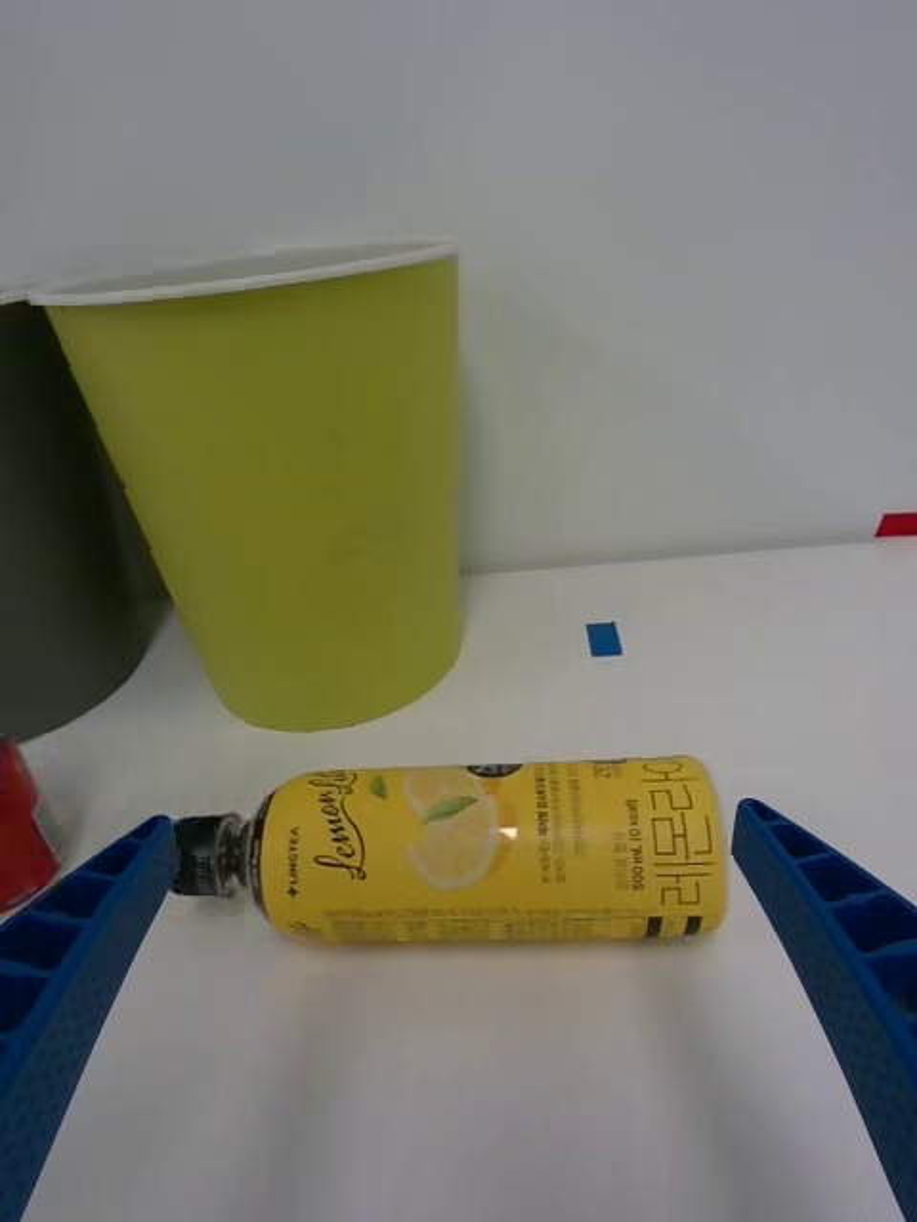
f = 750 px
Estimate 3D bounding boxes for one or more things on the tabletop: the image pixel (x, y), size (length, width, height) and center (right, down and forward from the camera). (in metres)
1. yellow plastic bottle: [597, 848], [0.195, 0.043, 0.064], [-0.008, 0.098, 0.277] m

